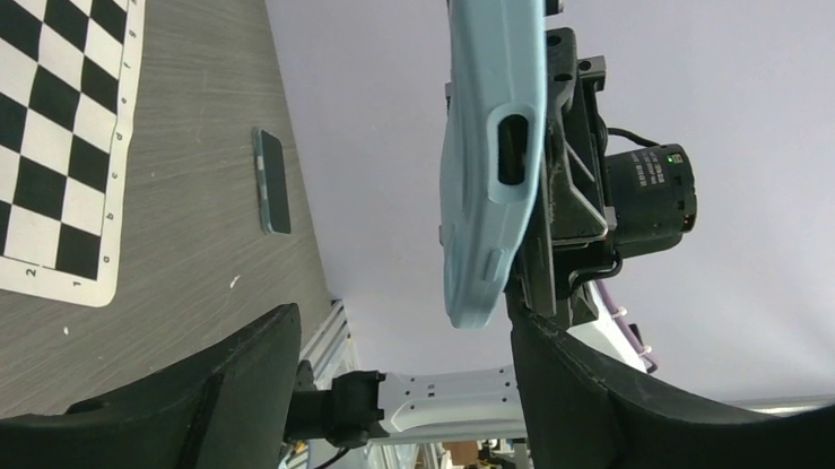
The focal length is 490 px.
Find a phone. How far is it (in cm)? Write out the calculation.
Location: (267, 147)
Endpoints: (266, 131), (277, 232)
Apparent size = sqrt((277 - 266)^2 + (232 - 131)^2) = 102 px
True size: about 14.6 cm
Depth = focal length * true size / apparent size = 490 * 14.6 / 102 = 70.1 cm
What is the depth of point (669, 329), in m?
0.854
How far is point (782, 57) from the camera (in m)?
0.714
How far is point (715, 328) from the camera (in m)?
0.839
